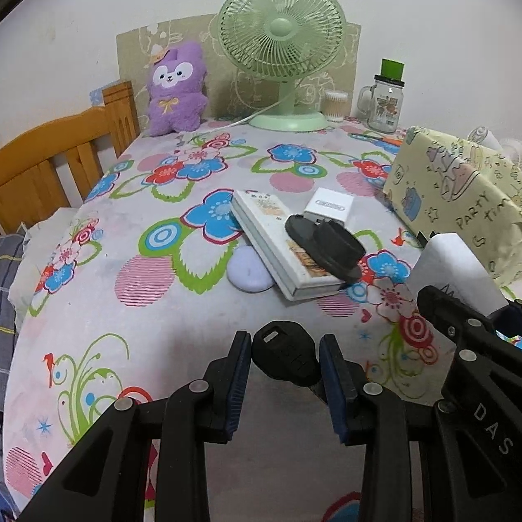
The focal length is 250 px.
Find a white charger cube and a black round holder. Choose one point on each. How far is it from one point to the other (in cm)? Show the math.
White charger cube: at (328, 205), depth ≈ 22.0 cm
Black round holder: at (323, 243), depth ≈ 16.8 cm
Difference across the image ≈ 4.2 cm
Depth difference = 22.0 − 16.8 = 5.2 cm
Straight-line distance = √(difference across the image² + depth difference²) = √(4.2² + 5.2²) = 6.7 cm
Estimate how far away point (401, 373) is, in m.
0.143
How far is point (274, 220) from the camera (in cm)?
19.8
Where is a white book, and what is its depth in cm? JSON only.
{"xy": [280, 241], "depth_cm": 17.4}
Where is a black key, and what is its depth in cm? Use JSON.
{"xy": [285, 354], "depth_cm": 11.7}
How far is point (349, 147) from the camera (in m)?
0.399
